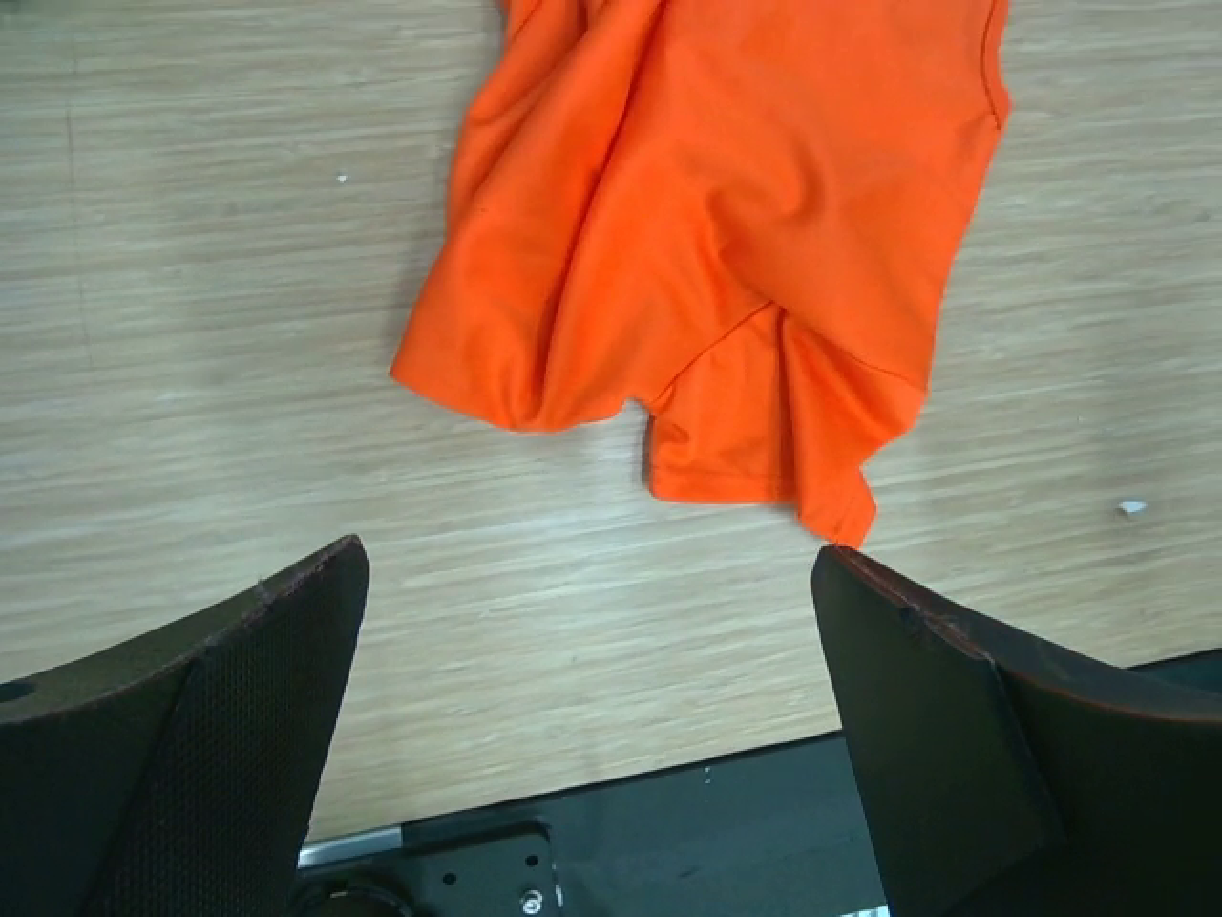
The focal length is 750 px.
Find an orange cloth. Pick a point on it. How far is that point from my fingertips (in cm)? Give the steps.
Where the fingertips would meet: pixel (595, 554), depth ≈ 14.9 cm
Orange cloth: pixel (715, 195), depth ≈ 32.2 cm
Ahead = object depth − fingertip depth = 32.2 − 14.9 = 17.3 cm
Right of the fingertips ≈ 4.7 cm
Down from the fingertips ≈ -13.3 cm
Straight-line distance = √(ahead² + right² + down²) = √(17.3² + 4.7² + (-13.3)²) = 22.3 cm
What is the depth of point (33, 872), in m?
0.06
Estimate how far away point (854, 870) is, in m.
0.41
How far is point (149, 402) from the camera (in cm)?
31.4
